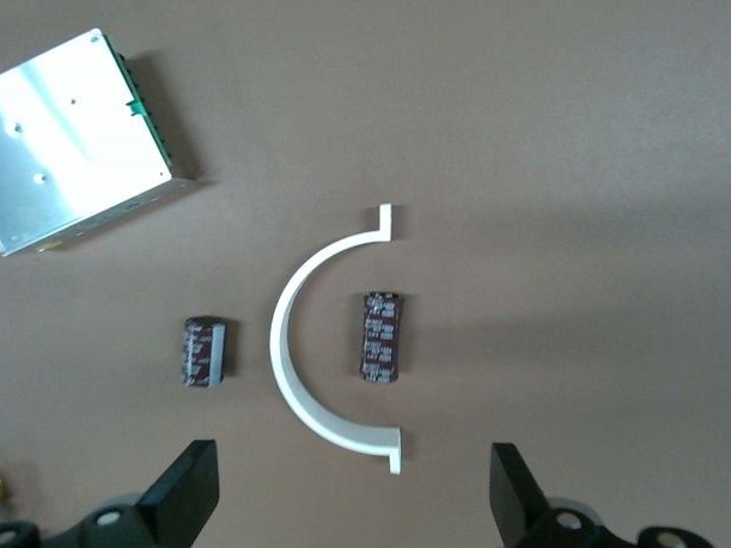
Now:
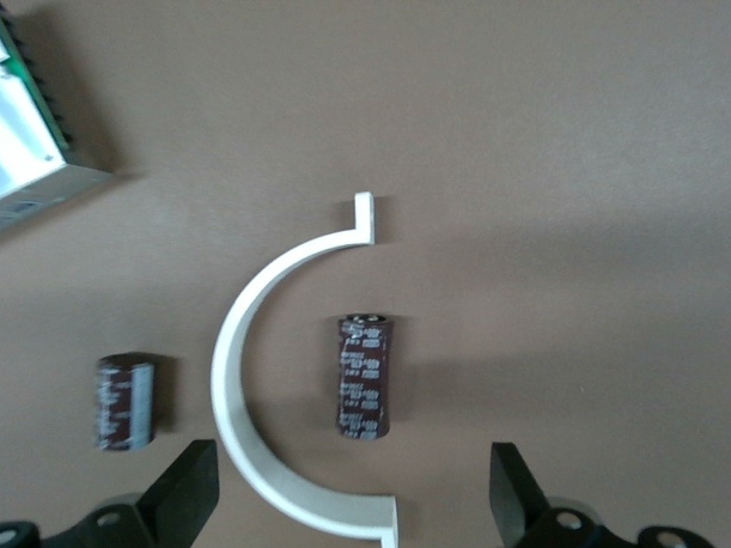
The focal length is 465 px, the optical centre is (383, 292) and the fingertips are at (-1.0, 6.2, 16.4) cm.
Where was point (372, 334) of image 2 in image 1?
[389, 307]
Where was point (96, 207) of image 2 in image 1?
[181, 205]
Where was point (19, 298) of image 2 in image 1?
[122, 272]
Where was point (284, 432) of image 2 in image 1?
[319, 377]
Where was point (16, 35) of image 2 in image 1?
[133, 79]
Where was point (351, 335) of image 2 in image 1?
[373, 307]
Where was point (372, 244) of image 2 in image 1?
[391, 241]
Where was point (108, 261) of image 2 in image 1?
[189, 246]
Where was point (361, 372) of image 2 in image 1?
[380, 335]
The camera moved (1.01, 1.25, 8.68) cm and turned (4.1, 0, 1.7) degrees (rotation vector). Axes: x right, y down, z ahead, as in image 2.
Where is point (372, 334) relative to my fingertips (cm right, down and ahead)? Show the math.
Same point in image 1: (389, 307)
Lens distortion: small
Corrected for the turn = (389, 307) rotated by (-4.1, 0, -1.7) degrees = (390, 340)
Parallax in x = 390 - 372 = 18 px
Pixels from centre = 390 - 383 = 7 px
Depth = (focal length * move right - pixels from centre * move ahead) / parallax = (465 * 1.01 - 7 * 8.68) / 18 = (469.65 - 60.76) / 18 = 408.89 / 18 = 22.7 cm
Right of the camera = (x - centre x) * depth / focal length = (372 - 383) * 22.7 / 465 = -0.5 cm
Down from the camera = (y - centre y) * depth / focal length = (334 - 292) * 22.7 / 465 = 2.1 cm
From the fingertips = (right, down, depth) - fingertips = (-0.5, 2.1, 22.7) - (-1.0, 6.2, 16.4) = (0.5, -4.1, 6.3) cm
Between the fingers? no
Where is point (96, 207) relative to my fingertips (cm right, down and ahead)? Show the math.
Same point in image 1: (181, 205)
Lens distortion: small
Corrected for the turn = (181, 205) rotated by (-4.1, 0, -1.7) degrees = (181, 245)
Parallax in x = 181 - 96 = 85 px
Pixels from centre = 181 - 383 = -202 px
Depth = (focal length * move right - pixels from centre * move ahead) / parallax = (465 * 1.01 - (-202) * 8.68) / 85 = (469.65 - (-1753.36)) / 85 = 2223.01 / 85 = 26.2 cm
Right of the camera ≈ -16.4 cm
Down from the camera ≈ -4.8 cm
From the fingertips = (right, down, depth) - fingertips = (-16.4, -4.8, 26.2) - (-1.0, 6.2, 16.4) = (-15.4, -11.0, 9.8) cm
Between the fingers? no
